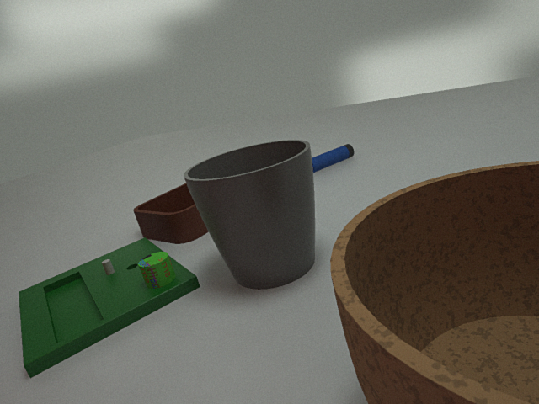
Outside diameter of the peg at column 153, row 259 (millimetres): 20
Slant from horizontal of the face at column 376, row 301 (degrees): 82
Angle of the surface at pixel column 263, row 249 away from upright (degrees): 10
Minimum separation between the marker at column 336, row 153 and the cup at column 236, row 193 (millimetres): 160
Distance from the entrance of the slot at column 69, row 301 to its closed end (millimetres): 6
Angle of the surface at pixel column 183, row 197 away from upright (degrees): 0
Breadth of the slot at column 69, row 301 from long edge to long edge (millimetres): 27
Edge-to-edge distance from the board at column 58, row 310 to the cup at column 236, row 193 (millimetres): 22
